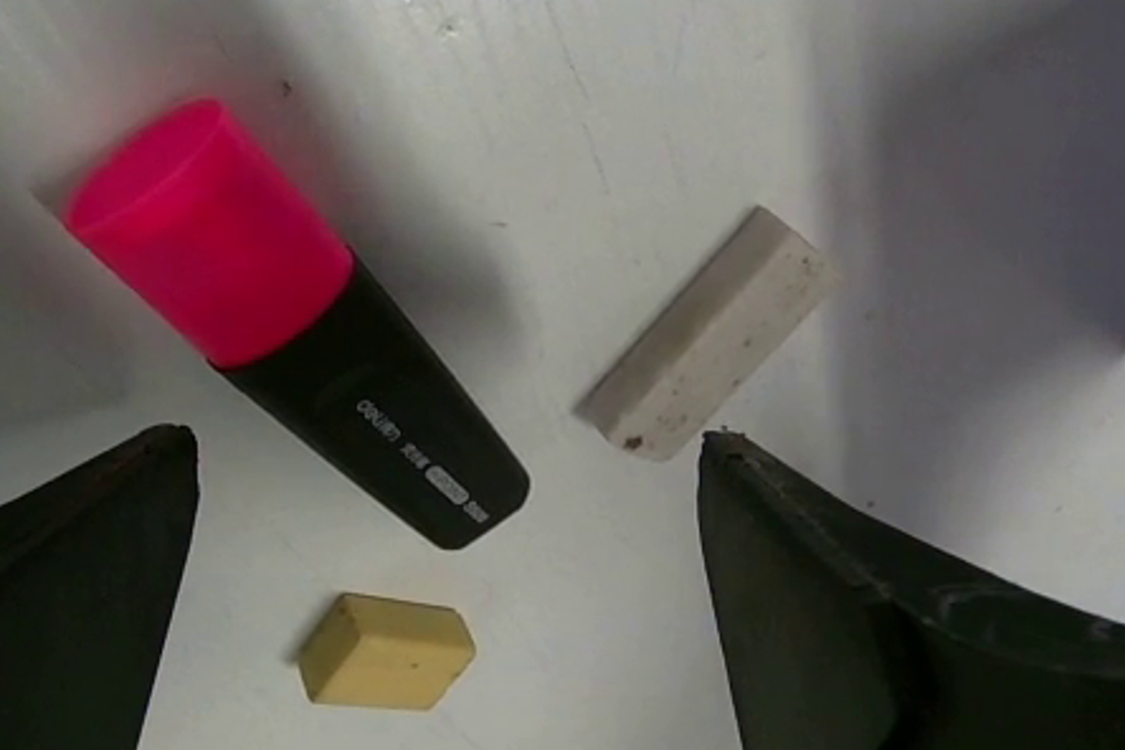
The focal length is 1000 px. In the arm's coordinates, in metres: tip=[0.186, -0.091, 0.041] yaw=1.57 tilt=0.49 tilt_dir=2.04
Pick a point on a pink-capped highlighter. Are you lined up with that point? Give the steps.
Pink-capped highlighter: pixel (295, 323)
Spot straight below the gripper: (397, 379)
Offset right in the picture ≈ -0.016 m
Offset up in the picture ≈ 0.018 m
Picture right, in the arm's axes = (cos(yaw), sin(yaw)) = (cos(1.57), sin(1.57)) = (0.001, 1.000)
Picture up, in the arm's axes = (-sin(yaw), cos(yaw)) = (-1.000, 0.001)
Move = offset right · picture right + offset up · picture up = -0.016 · (0.001, 1.000) + 0.018 · (-1.000, 0.001) = (-0.018, -0.016) m
Target = tip + move = (0.186, -0.091) + (-0.018, -0.016) = (0.168, -0.107) m
Length of the move = √((-0.018)² + (-0.016)²) = 0.024 m
Lined up (within 0.02 m)? 0.024 ≥ 0.02, so no
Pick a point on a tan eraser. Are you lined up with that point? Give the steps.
Tan eraser: pixel (391, 647)
Spot straight below the gripper: (397, 379)
Offset right in the picture ≈ -0.005 m
Offset up in the picture ≈ -0.075 m
Picture right, in the arm's axes = (cos(yaw), sin(yaw)) = (cos(1.57), sin(1.57)) = (0.001, 1.000)
Picture up, in the arm's axes = (-sin(yaw), cos(yaw)) = (-1.000, 0.001)
Move = offset right · picture right + offset up · picture up = -0.005 · (0.001, 1.000) + (-0.075) · (-1.000, 0.001) = (0.075, -0.005) m
Target = tip + move = (0.186, -0.091) + (0.075, -0.005) = (0.261, -0.096) m
Length of the move = √(0.075² + (-0.005)²) = 0.075 m
Lined up (within 0.02 m)? 0.075 ≥ 0.02, so no
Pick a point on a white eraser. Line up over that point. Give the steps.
White eraser: pixel (708, 330)
Spot straight below the gripper: (397, 379)
Offset right in the picture ≈ 0.063 m
Offset up in the picture ≈ -0.011 m, ignoring height (the point only appears above the landing spot because of the viewpoint)
Picture right, in the arm's axes = (cos(yaw), sin(yaw)) = (cos(1.57), sin(1.57)) = (0.001, 1.000)
Picture up, in the arm's axes = (-sin(yaw), cos(yaw)) = (-1.000, 0.001)
Move = offset right · picture right + offset up · picture up = 0.063 · (0.001, 1.000) + (-0.011) · (-1.000, 0.001) = (0.011, 0.063) m
Target = tip + move = (0.186, -0.091) + (0.011, 0.063) = (0.197, -0.028) m
Length of the move = √(0.011² + 0.063²) = 0.064 m
Lined up to begin with (within 0.02 m)? 0.064 ≥ 0.02, so no
